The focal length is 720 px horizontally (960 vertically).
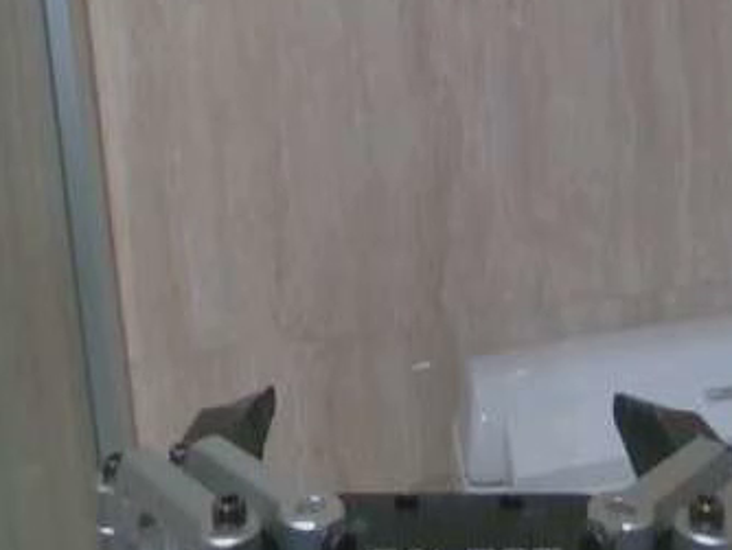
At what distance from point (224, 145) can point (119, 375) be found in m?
0.224

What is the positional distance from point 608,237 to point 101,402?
0.578m

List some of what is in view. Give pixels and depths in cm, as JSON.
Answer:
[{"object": "beige marble wall", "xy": [524, 27], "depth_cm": 76.2}]

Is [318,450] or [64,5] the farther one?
[318,450]

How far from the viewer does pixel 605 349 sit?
698 millimetres

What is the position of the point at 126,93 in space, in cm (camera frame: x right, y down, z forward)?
(-26.3, -15.1, 79.1)

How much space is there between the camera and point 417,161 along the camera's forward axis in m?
0.788

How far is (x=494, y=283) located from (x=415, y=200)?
11.5 cm

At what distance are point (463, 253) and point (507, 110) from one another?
130mm

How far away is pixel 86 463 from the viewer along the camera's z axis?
80.6 centimetres

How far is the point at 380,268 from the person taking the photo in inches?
31.81

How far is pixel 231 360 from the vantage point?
2.719ft

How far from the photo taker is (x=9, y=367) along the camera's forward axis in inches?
30.99

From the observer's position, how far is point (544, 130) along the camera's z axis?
779mm

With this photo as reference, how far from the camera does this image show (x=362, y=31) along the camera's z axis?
76.9cm

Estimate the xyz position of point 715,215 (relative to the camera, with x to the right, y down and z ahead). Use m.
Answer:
(0.402, -0.050, 0.789)
